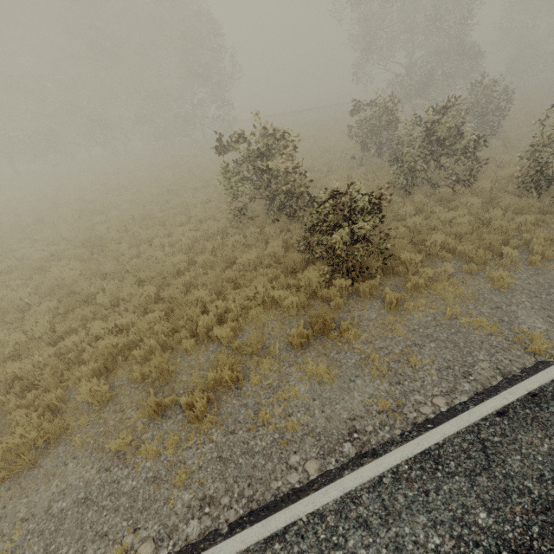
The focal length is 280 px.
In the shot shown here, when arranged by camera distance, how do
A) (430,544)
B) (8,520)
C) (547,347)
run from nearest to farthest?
(430,544) < (8,520) < (547,347)

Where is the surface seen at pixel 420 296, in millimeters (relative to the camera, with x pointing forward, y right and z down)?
(6648, 3438, 467)

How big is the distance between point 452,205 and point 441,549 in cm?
1048

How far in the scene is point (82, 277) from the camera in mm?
9164

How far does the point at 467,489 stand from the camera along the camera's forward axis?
346 centimetres

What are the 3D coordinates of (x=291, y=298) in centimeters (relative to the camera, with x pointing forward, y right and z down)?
(666, 34, 51)

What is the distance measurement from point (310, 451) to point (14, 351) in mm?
7671

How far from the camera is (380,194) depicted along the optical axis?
6.89m

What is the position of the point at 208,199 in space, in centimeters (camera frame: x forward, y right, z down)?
(1476, -367, -413)

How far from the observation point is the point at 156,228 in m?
11.8

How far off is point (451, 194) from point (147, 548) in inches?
517

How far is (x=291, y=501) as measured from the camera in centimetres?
364

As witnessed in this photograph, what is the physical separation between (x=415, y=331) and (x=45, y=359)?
811 cm

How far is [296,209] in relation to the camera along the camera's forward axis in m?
10.2

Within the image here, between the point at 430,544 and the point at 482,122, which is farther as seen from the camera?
the point at 482,122

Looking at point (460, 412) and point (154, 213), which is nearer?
point (460, 412)

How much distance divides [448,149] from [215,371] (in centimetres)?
1181

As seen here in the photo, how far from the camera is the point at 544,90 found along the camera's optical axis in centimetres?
2934

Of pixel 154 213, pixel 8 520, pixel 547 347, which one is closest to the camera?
pixel 8 520

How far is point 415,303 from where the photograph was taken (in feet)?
21.1

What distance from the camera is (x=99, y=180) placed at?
2189 centimetres

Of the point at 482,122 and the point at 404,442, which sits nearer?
the point at 404,442
